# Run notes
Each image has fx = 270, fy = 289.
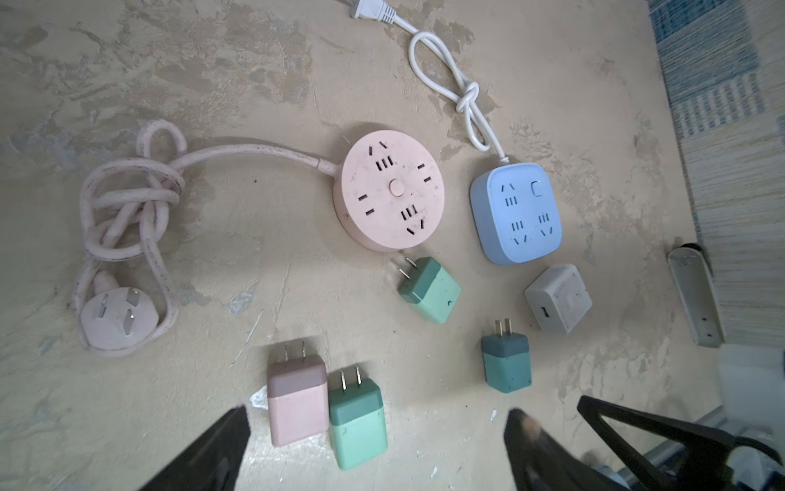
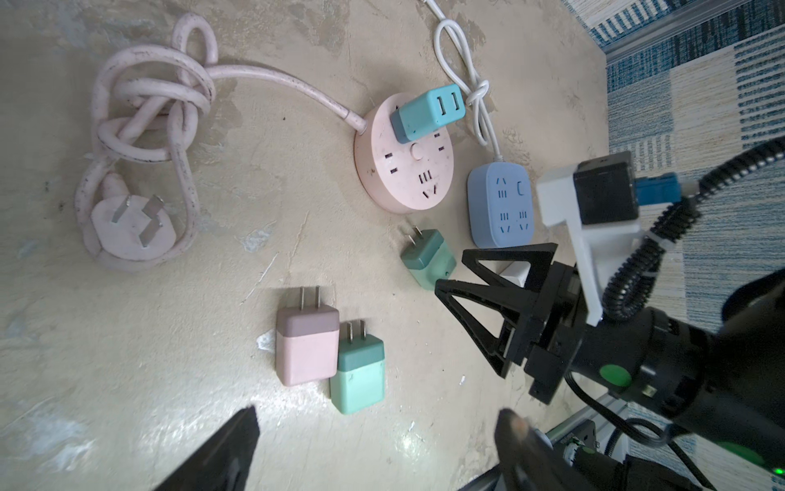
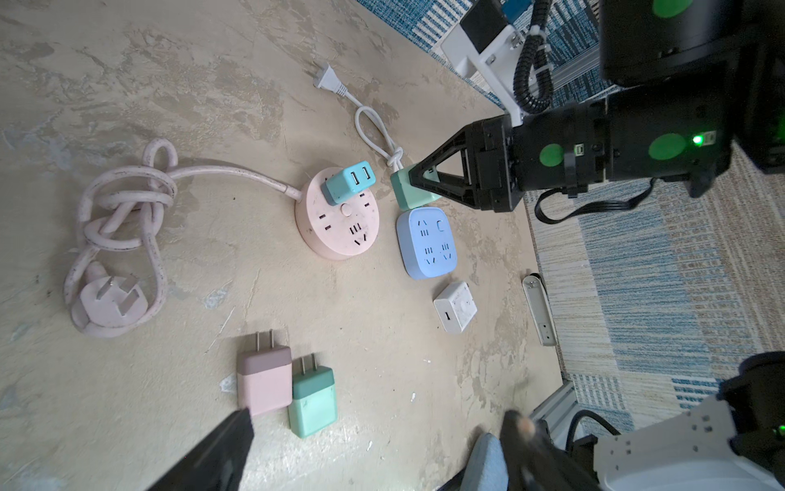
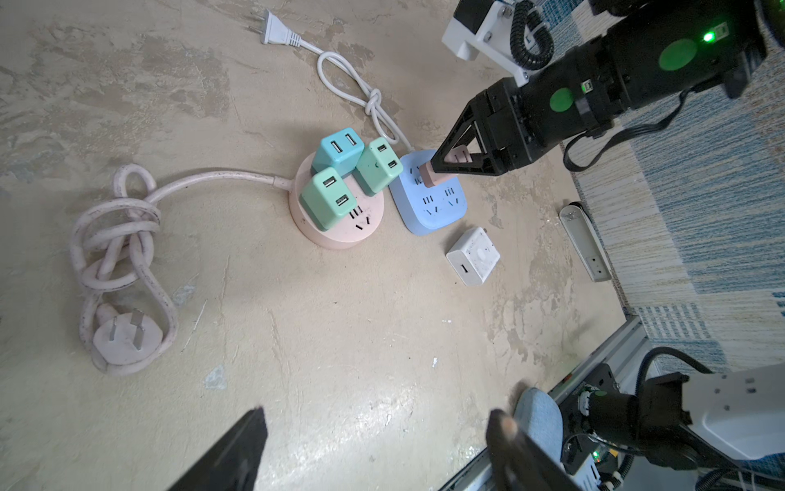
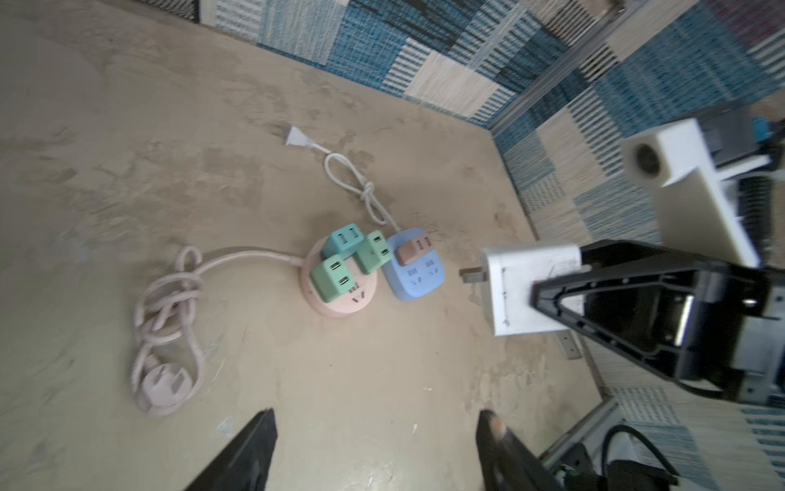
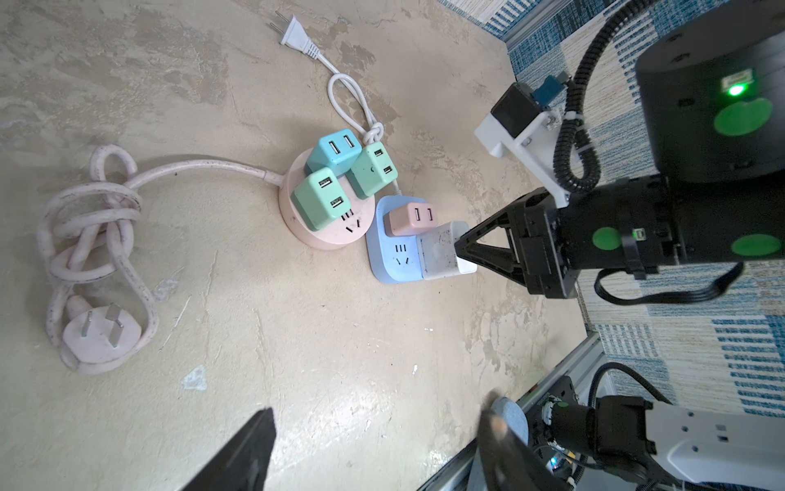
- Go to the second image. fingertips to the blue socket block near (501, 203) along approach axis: 24.0 cm
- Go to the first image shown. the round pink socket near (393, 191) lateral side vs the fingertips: right
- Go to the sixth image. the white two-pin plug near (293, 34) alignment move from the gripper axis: left: 9.3 cm, then up: 14.3 cm
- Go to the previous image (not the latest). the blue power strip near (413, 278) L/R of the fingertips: right
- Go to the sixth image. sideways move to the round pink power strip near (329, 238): left: 4.4 cm
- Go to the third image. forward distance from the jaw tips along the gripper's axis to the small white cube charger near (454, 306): 25.8 cm
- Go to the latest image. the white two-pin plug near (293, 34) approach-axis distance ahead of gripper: 32.9 cm
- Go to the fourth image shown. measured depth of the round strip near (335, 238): 27.4 cm
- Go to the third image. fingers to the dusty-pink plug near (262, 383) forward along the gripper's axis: 9.4 cm
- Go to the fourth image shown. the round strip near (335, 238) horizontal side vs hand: left
